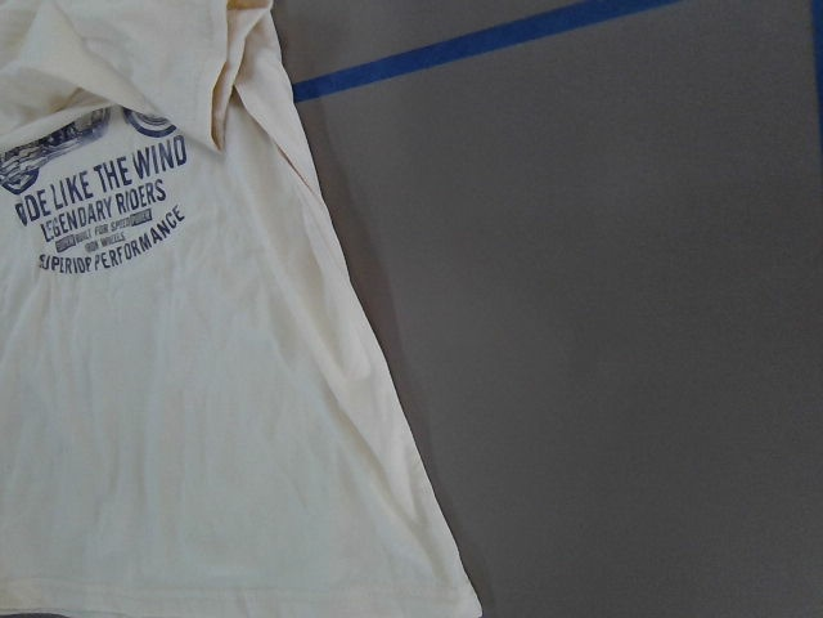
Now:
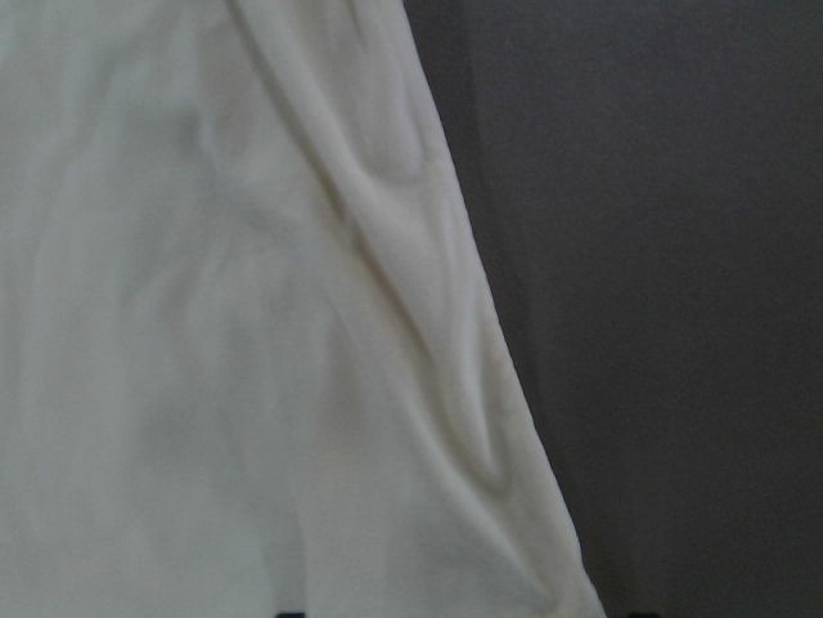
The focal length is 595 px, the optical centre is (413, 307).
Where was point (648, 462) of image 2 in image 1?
[492, 516]
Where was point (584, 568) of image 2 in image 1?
[464, 565]
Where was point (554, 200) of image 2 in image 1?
[438, 384]
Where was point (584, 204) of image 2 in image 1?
[452, 387]
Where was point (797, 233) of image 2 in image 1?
[554, 406]
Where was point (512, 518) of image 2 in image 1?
[426, 541]
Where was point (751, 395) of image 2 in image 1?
[537, 486]
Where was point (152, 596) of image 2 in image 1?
[273, 567]
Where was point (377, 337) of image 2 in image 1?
[356, 454]
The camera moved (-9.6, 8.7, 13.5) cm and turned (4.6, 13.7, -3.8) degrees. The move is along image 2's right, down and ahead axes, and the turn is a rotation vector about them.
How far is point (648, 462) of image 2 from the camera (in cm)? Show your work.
In image 1: (492, 516)
Lens distortion: small
With the camera's turn undone = (492, 516) rotated by (-4.6, -13.7, 3.8) degrees = (333, 572)
Disparity in x = 333 - 648 = -315 px
Pixels from centre = 333 - 413 = -80 px
Depth = (focal length * move right - pixels from centre * move ahead) / disparity = (595 * (-9.6) - (-80) * 13.5) / (-315) = (-5712 - (-1080)) / (-315) = -4632 / (-315) = 14.7 cm
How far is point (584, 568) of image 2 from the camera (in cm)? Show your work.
In image 1: (464, 565)
Lens distortion: small
With the camera's turn undone = (464, 565) rotated by (-4.6, -13.7, 3.8) degrees = (300, 626)
Disparity in x = 300 - 584 = -284 px
Pixels from centre = 300 - 413 = -113 px
Depth = (focal length * move right - pixels from centre * move ahead) / disparity = (595 * (-9.6) - (-113) * 13.5) / (-284) = (-5712 - (-1525.5)) / (-284) = -4186.5 / (-284) = 14.7 cm
